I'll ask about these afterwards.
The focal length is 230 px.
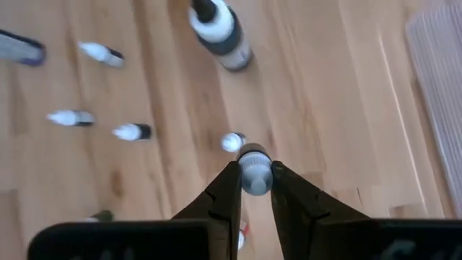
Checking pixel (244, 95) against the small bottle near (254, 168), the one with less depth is the small bottle near (254, 168).
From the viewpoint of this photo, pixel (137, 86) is 11.0 inches away.
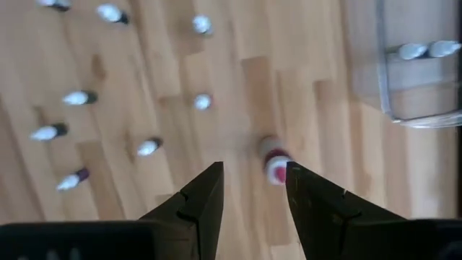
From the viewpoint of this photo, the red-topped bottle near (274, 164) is 9.5 inches away.
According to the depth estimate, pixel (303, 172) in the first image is 9.3 inches from the camera.
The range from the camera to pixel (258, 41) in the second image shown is 12.0 inches.
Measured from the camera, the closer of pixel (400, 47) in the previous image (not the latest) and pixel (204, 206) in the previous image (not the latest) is pixel (204, 206) in the previous image (not the latest).
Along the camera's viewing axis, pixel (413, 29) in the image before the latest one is 8.6 inches out.
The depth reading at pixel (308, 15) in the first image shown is 9.4 inches.
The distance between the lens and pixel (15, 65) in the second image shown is 12.9 inches.
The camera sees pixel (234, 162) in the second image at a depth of 13.4 inches.
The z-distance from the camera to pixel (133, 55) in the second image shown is 12.5 inches.
